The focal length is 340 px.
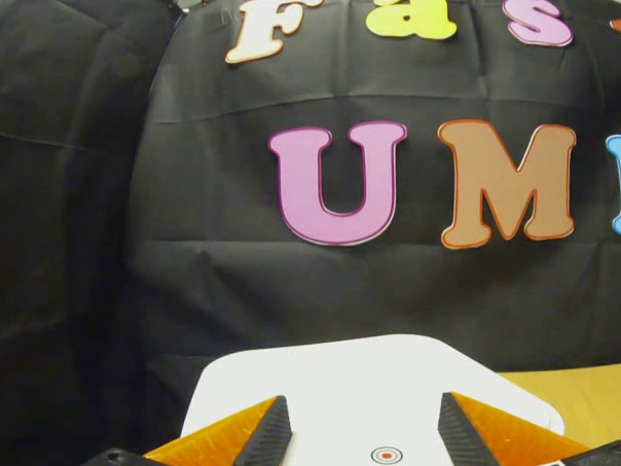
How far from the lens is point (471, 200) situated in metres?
0.595

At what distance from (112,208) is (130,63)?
0.446 metres

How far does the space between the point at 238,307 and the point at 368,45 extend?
0.767 meters

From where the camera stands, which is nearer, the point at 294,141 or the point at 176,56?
the point at 294,141

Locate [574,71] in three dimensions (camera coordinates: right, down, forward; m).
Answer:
(0.604, -0.465, 0.494)

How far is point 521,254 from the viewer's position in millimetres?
578

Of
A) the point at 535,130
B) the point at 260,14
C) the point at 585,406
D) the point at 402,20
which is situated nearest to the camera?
the point at 585,406

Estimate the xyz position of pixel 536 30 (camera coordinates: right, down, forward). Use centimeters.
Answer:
(52.9, -60.3, 51.4)

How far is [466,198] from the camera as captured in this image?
1.959 ft

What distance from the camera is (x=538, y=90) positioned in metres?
0.532

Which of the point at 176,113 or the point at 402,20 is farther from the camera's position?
the point at 176,113

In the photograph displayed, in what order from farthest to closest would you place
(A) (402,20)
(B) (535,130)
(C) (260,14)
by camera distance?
(C) (260,14) > (A) (402,20) > (B) (535,130)

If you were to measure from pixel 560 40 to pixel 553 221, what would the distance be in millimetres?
554

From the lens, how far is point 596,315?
0.520 m

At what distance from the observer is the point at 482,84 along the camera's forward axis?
0.573 metres

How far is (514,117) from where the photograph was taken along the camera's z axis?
1.825 feet

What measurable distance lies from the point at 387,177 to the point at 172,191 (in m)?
0.526

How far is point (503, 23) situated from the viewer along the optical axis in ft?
1.771

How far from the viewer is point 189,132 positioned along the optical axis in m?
0.758

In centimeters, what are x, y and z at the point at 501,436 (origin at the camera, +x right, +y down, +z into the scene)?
(6.4, 8.2, 7.8)

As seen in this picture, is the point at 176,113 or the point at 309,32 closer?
the point at 309,32

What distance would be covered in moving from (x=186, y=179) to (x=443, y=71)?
2.182 ft

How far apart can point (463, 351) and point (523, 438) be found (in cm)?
65.0
